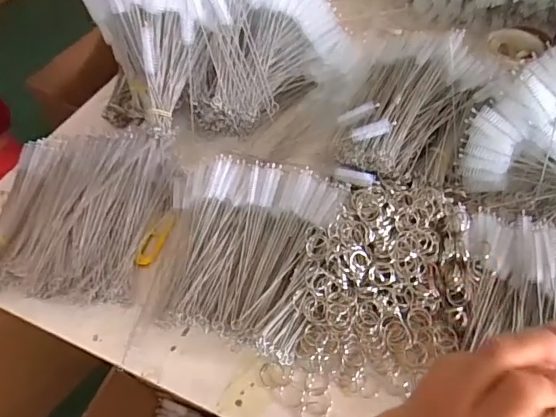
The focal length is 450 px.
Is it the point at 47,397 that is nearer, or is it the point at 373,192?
the point at 373,192

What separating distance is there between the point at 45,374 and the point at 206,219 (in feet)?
2.42

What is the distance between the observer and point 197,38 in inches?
23.05

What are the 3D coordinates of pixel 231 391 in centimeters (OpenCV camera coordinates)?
(-4.5, 18.3, 44.8)

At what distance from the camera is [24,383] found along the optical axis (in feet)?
3.31

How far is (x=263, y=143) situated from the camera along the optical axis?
0.64 meters

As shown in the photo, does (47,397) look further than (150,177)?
Yes

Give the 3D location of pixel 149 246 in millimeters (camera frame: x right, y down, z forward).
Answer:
(-150, 47, 557)

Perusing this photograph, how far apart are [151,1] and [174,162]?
190 millimetres

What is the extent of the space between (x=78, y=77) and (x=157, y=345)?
3.370ft

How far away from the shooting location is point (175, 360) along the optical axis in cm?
47.5

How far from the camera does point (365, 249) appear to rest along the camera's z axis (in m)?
0.48

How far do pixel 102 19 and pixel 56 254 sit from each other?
1.106 ft

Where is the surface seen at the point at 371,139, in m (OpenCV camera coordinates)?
(0.113, -0.082, 0.529)

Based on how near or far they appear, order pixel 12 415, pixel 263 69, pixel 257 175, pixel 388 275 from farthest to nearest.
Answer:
pixel 12 415
pixel 263 69
pixel 257 175
pixel 388 275

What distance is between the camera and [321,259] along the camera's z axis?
480 millimetres

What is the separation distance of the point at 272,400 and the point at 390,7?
678mm

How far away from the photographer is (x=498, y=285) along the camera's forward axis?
43.9 cm

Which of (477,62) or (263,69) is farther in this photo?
(263,69)

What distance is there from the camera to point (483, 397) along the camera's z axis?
0.705 ft

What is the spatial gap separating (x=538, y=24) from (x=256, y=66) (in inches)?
18.39

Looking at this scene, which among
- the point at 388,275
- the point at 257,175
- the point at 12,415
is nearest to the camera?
the point at 388,275

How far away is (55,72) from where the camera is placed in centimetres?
127.0
